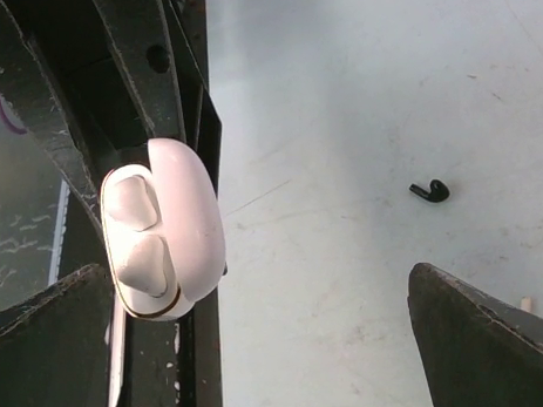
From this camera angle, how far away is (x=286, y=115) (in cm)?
48.6

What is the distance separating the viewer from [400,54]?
1.597ft

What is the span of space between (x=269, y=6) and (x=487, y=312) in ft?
1.748

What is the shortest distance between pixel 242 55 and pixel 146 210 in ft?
1.372

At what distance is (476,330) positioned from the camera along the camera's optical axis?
0.331ft

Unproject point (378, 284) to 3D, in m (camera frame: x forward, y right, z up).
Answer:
(0.381, 0.080, -0.061)

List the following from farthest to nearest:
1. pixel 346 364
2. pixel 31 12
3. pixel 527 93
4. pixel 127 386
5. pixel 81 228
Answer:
pixel 81 228 → pixel 527 93 → pixel 127 386 → pixel 346 364 → pixel 31 12

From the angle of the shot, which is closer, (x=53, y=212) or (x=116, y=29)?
(x=116, y=29)

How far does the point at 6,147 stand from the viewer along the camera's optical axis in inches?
22.25

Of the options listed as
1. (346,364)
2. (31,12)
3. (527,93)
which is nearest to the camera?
(31,12)

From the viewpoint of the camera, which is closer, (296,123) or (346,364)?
(346,364)

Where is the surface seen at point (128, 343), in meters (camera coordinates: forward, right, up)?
(0.407, -0.117, -0.114)

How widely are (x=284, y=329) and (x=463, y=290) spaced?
27.9cm

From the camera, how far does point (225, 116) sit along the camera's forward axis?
0.507 metres

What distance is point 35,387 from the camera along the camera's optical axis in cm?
10.0

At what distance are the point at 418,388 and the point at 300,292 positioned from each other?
10.9 centimetres

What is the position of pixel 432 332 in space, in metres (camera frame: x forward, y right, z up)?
(0.128, 0.040, -0.033)

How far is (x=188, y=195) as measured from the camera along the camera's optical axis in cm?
14.6

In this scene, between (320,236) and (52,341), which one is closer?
(52,341)

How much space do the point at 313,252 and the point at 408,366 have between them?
112mm

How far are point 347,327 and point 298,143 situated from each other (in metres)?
0.177

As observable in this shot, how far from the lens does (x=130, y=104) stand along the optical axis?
0.692 ft

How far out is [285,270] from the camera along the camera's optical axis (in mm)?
407
